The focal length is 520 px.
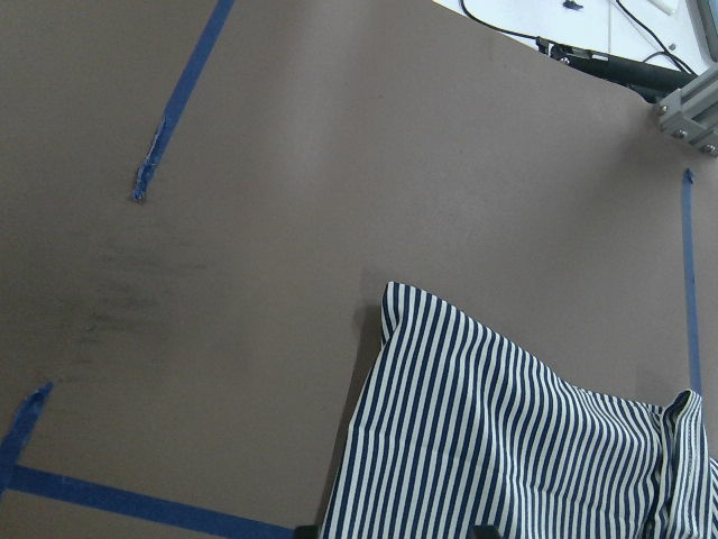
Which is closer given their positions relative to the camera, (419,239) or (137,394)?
(137,394)

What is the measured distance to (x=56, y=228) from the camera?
271 mm

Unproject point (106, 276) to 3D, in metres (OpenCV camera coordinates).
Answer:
(-0.131, 0.002, 0.271)

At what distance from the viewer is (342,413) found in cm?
28.6

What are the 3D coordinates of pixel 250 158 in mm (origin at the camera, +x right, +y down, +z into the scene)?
(-67, -70, 322)

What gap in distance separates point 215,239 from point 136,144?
0.07 m

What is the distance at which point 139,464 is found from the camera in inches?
9.70

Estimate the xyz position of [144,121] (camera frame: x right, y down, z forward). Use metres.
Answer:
(-0.127, -0.089, 0.307)

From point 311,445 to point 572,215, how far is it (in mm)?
258

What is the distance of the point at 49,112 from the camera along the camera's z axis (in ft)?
0.95

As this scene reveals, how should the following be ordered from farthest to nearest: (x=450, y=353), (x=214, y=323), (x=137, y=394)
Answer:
(x=450, y=353) → (x=214, y=323) → (x=137, y=394)

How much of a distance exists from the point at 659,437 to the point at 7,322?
0.39 meters

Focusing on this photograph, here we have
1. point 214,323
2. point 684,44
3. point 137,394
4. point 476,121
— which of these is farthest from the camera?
point 684,44

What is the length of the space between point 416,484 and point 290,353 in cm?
9.9

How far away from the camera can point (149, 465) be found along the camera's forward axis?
0.813 feet

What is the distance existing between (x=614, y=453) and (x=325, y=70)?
12.38 inches

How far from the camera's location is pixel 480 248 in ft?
1.17

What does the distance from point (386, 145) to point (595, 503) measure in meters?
0.26

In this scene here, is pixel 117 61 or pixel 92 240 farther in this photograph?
pixel 117 61

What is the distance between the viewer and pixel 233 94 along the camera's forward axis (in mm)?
333

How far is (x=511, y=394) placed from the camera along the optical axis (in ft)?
1.02

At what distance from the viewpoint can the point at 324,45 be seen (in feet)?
1.22
